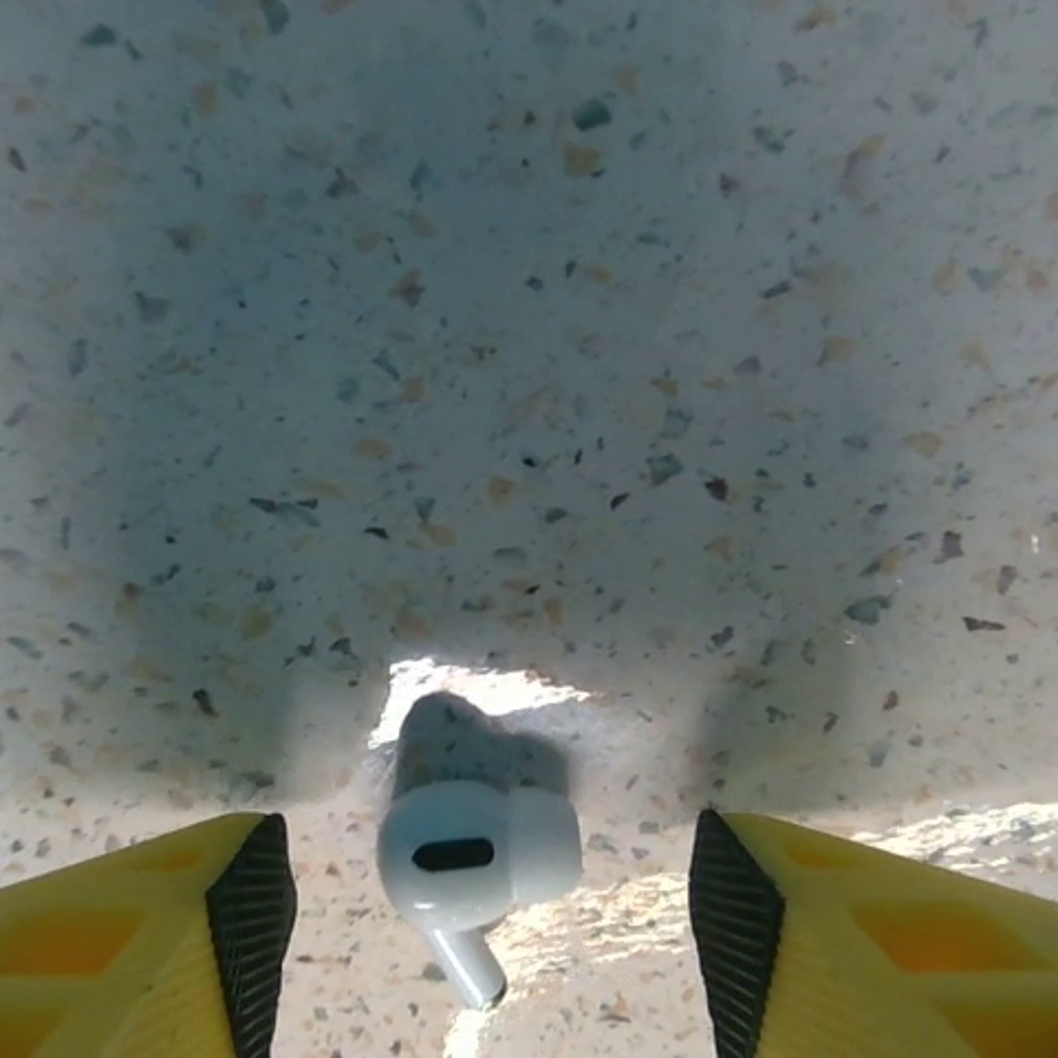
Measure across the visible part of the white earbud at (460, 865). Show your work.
Physical size ≈ 1.7 cm
Edge pixels: (387, 817), (519, 903)
Apparent size = sqrt((519 - 387)^2 + (903 - 817)^2) = 158 px
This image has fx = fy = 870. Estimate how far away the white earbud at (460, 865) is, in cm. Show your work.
Distance = focal length * physical size / apparent size = 870 * 1.7 / 158 = 9.4 cm
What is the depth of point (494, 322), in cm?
7.8
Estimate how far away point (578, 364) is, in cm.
7.9
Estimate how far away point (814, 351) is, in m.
0.078
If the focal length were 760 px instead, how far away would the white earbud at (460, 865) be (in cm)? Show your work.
Distance = focal length * physical size / apparent size = 760 * 1.7 / 158 = 8.2 cm
